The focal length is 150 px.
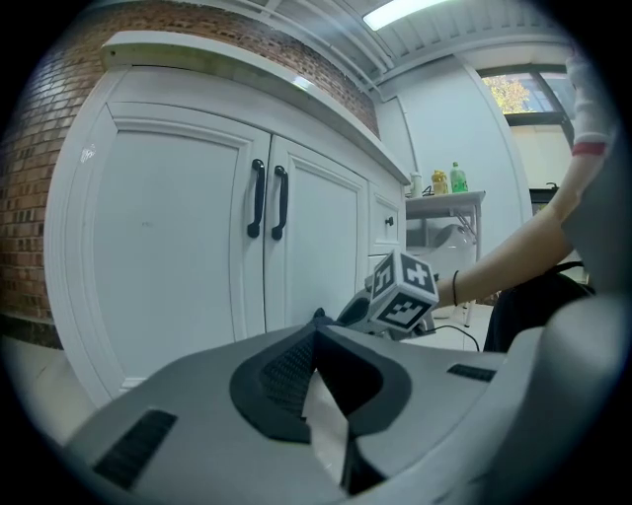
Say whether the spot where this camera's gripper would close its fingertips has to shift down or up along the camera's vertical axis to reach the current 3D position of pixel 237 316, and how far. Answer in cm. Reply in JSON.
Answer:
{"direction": "down", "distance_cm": 5.0}

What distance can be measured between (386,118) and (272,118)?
2.234 meters

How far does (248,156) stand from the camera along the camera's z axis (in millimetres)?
203

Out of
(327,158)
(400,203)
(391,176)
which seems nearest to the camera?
(327,158)

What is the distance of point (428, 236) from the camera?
124.3 centimetres

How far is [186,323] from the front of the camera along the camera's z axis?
0.515ft

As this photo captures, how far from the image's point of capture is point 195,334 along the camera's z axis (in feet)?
0.535

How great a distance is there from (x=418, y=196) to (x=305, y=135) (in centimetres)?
93.6

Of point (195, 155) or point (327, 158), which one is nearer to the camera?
point (195, 155)

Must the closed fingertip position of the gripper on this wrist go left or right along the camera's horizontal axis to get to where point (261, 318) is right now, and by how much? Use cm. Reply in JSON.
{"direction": "left", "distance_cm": 9.6}

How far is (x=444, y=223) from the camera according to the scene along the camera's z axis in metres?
1.120

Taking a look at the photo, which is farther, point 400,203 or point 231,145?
point 400,203

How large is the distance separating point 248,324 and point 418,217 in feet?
4.527

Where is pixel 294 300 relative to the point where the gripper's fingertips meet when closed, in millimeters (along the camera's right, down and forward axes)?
(-45, 42, 162)

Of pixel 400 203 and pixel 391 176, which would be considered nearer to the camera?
pixel 391 176

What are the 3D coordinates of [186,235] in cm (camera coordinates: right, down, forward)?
(-16.8, -1.9, 16.0)

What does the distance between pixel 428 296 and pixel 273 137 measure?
0.333 meters

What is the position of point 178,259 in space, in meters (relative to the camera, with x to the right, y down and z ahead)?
(-0.176, 0.013, 0.154)

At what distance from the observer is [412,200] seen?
2.684 ft

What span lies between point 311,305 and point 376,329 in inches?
5.41

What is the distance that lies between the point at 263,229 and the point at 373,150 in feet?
1.397

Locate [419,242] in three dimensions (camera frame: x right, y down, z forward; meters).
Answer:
(1.042, -0.077, 1.301)

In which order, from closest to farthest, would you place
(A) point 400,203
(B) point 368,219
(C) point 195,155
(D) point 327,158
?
(C) point 195,155
(D) point 327,158
(B) point 368,219
(A) point 400,203

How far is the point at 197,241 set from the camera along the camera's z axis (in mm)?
170

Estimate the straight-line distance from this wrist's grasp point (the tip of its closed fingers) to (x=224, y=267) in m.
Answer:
0.164

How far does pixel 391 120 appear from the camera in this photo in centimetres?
144.6

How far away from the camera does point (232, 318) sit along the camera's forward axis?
20.0cm
